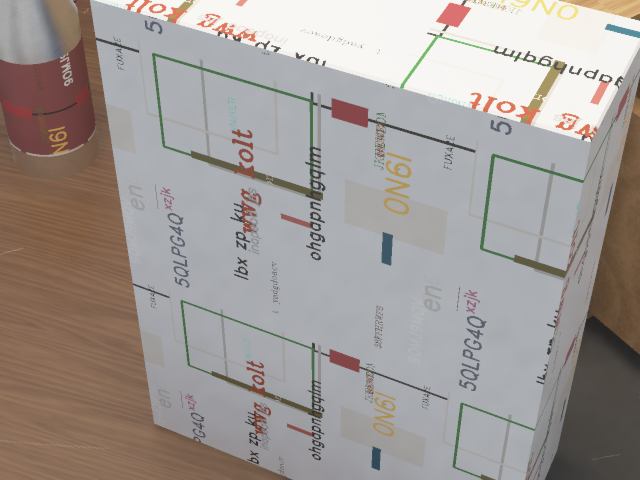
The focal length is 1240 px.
(1) Tell me whether the spot at (x=296, y=94) is closer to the camera than the spot at (x=79, y=125).
A: No
B: Yes
Solution: B
(2) Tell me whether the spot at (x=331, y=335) is closer to the camera than the spot at (x=486, y=66).
A: Yes
B: No
Solution: B
(3) the depth at the spot at (x=358, y=209)?
A: 35 inches
B: 23 inches
C: 15 inches
Solution: C
